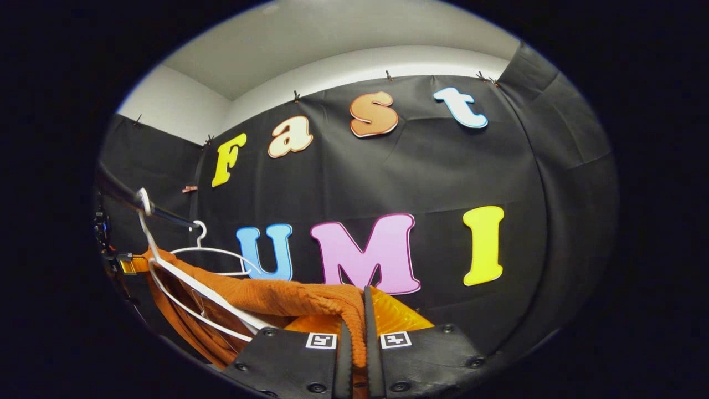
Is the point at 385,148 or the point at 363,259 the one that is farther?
the point at 385,148

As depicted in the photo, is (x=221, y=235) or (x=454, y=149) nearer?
(x=454, y=149)

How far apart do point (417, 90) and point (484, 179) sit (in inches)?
20.97

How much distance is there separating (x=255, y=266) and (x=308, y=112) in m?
0.832

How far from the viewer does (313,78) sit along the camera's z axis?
124.4 cm

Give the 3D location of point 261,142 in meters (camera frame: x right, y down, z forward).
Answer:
(-0.469, -0.352, 0.741)

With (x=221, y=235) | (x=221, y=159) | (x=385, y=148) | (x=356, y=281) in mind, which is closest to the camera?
(x=356, y=281)

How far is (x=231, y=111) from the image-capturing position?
146.8cm

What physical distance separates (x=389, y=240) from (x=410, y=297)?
9.06 inches

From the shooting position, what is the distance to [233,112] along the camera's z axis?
4.735 feet

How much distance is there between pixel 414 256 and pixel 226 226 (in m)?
0.857

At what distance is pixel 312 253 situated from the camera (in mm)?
587

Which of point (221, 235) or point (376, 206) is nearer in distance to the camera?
point (376, 206)

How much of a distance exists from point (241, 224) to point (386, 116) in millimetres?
818

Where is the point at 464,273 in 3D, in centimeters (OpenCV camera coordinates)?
(34.2, 24.6, 43.7)

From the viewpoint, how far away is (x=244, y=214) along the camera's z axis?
68.8cm

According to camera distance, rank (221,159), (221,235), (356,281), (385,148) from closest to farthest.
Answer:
(356,281)
(385,148)
(221,235)
(221,159)

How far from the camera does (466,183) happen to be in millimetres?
493

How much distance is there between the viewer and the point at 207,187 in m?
0.783

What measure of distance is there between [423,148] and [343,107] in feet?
1.330

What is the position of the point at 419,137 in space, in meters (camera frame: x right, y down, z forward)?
(0.229, -0.271, 0.564)

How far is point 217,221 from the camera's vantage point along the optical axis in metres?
0.726

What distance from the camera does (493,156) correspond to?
47.9 centimetres
